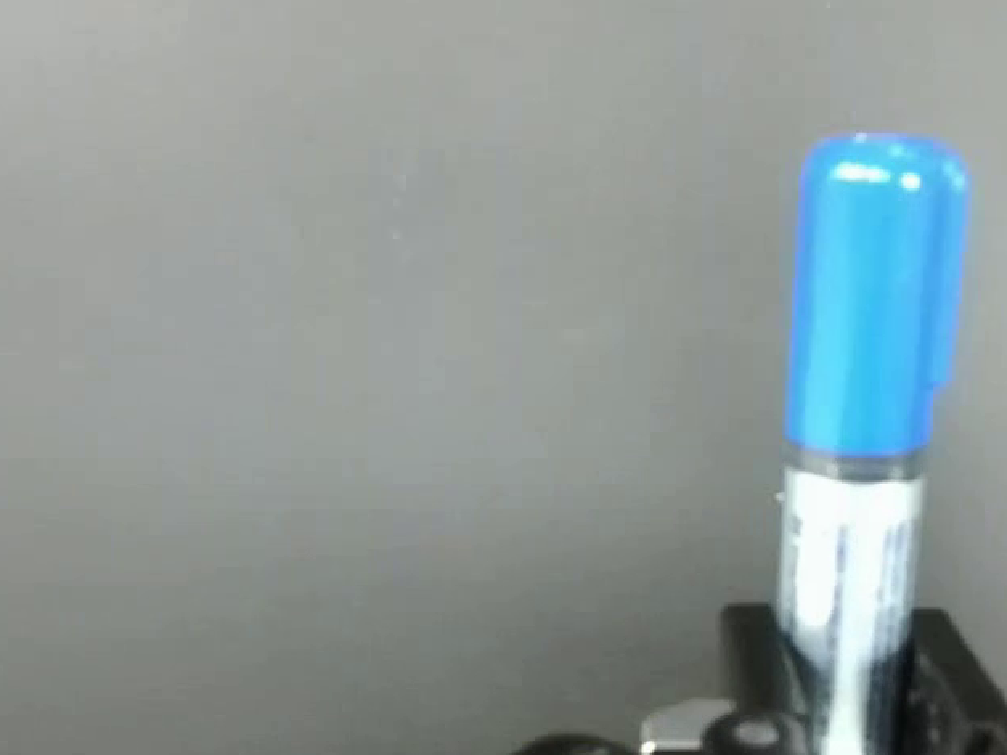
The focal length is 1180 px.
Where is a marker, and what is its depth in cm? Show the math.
Location: (885, 183)
Endpoints: (784, 483), (921, 494)
Size in the image = √((921 - 784)² + (494 - 483)²) = 137 px
Physical size ≈ 1.7 cm
Distance from the camera = focal length · physical size / size in the image = 1180 · 1.7 / 137 = 14.6 cm
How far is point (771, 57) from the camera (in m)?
0.30
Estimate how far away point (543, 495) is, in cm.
32.5
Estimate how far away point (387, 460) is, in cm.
32.7
